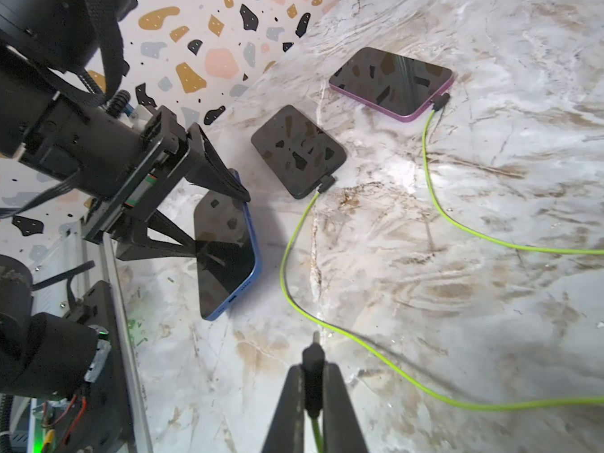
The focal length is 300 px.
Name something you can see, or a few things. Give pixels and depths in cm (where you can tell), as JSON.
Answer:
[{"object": "marble desk", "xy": [543, 175], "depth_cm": 20.5}, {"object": "black phone", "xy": [297, 151], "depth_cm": 34.3}, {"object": "blue-edged phone", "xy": [225, 263], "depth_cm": 27.1}, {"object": "black plug", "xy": [314, 351], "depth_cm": 9.9}, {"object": "purple-edged phone", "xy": [393, 81], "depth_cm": 32.3}, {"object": "yellow-green cable", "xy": [497, 241]}]

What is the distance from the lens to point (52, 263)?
50.0cm

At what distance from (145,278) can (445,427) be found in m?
0.333

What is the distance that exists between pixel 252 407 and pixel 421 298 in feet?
0.459

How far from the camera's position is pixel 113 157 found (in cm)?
21.3

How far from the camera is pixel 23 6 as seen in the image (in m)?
0.157

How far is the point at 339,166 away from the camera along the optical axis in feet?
1.000

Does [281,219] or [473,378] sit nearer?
[473,378]

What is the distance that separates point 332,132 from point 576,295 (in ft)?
0.831

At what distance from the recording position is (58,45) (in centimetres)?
17.0

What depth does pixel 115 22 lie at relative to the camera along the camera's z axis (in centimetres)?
17.8

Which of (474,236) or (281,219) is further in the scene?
(281,219)

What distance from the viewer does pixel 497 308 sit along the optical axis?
7.11 inches

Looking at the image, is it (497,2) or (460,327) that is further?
(497,2)

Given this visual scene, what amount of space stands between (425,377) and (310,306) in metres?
0.094

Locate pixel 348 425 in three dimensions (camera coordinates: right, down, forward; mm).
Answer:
(11, 42, 71)

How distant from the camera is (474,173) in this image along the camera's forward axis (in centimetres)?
23.1

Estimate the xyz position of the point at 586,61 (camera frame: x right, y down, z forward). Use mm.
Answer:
(236, -128, 233)
